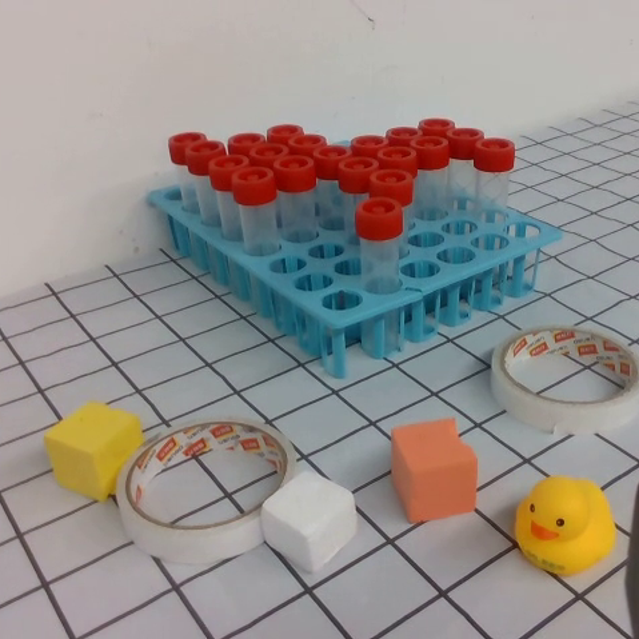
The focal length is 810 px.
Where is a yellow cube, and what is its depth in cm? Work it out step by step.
Location: (90, 443)
Edge pixels: (65, 487), (111, 408)
Apparent size = sqrt((111 - 65)**2 + (487 - 408)**2) = 91 px
Real size ~ 5.0 cm
Distance from the camera = focal length * real size / apparent size = 810 * 5.0 / 91 = 44.5 cm
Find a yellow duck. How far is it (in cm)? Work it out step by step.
Location: (564, 520)
Edge pixels: (515, 525), (614, 525)
Apparent size = 614 - 515 = 99 px
Real size ~ 4.7 cm
Distance from the camera = focal length * real size / apparent size = 810 * 4.7 / 99 = 38.5 cm
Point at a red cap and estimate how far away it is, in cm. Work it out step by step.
Location: (494, 152)
Edge pixels: (475, 155), (514, 155)
Apparent size = 514 - 475 = 39 px
Real size ~ 2.8 cm
Distance from the camera = focal length * real size / apparent size = 810 * 2.8 / 39 = 58.2 cm
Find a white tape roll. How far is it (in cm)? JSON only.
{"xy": [562, 416], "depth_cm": 47.6}
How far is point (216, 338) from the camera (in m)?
0.58
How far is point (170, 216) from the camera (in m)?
0.69
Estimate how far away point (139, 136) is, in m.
0.66
